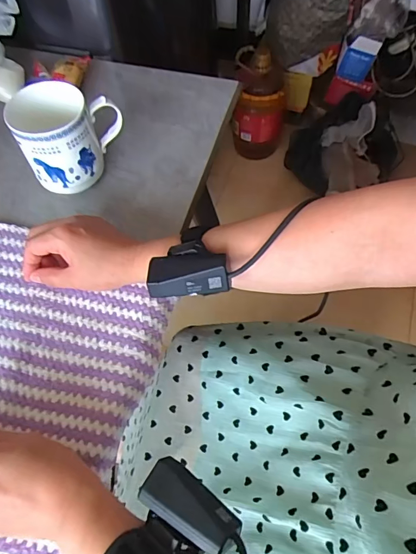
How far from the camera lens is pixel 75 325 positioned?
0.417 metres

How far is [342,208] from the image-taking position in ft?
1.079

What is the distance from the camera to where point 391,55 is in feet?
3.819

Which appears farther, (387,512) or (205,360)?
(205,360)

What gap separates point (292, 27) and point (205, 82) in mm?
624

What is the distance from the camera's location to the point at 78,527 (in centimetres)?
28.5

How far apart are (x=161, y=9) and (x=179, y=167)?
2.681ft

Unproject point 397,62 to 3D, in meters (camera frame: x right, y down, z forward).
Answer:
(0.532, -0.603, 1.167)

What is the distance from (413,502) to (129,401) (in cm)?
24.8

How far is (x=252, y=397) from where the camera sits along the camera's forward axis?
0.504 m

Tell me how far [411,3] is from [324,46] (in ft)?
0.738

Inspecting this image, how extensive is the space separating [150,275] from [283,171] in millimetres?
1039

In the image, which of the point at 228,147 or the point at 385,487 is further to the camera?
the point at 228,147

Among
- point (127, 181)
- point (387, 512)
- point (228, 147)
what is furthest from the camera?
point (228, 147)

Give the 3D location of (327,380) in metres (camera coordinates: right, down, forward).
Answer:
(0.131, 0.114, 0.458)

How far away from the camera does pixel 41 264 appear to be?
429 millimetres

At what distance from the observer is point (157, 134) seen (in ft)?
1.799

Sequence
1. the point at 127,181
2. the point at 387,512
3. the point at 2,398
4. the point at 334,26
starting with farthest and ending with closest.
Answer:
the point at 334,26, the point at 127,181, the point at 2,398, the point at 387,512

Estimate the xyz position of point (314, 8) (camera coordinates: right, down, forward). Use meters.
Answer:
(0.257, -0.651, 1.005)

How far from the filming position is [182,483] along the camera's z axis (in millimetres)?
287

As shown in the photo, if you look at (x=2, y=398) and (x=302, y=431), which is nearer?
(x=2, y=398)

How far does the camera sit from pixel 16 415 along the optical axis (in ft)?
1.224
